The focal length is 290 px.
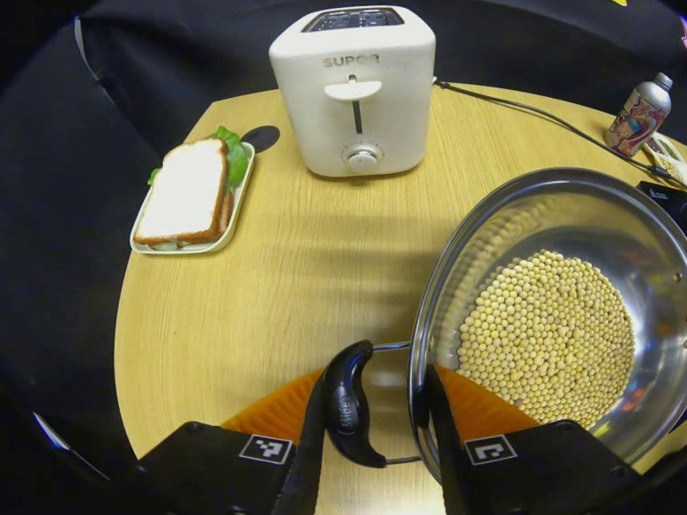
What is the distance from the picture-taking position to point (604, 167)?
232mm

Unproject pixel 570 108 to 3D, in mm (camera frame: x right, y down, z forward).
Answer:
(360, -286, 288)

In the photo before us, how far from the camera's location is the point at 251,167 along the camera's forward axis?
272 mm

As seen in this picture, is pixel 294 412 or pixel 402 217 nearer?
pixel 294 412

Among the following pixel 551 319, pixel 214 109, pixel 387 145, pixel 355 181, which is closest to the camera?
pixel 551 319

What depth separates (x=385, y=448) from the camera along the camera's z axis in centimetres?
16.0

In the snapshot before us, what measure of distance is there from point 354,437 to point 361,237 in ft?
0.570

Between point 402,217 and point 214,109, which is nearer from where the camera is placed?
point 402,217

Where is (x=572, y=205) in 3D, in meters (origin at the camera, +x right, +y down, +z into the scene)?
(0.160, -0.043, 0.148)

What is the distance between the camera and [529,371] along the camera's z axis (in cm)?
15.2

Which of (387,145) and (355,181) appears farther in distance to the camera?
(355,181)

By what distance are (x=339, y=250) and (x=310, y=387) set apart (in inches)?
5.38

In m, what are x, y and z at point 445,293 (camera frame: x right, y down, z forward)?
(0.058, 0.024, 0.154)

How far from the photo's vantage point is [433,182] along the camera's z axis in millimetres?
252

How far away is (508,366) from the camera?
0.159 metres

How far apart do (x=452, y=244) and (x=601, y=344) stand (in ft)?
0.560

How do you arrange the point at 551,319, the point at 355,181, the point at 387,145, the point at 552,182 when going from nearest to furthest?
the point at 552,182 → the point at 551,319 → the point at 387,145 → the point at 355,181

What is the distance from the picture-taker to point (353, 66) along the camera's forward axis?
0.453 feet

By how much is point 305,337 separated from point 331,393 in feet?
0.315

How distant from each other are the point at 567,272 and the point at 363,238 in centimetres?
17.6

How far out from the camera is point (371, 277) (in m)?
0.219

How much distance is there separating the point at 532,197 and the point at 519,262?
0.066m

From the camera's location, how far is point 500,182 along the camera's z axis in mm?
243
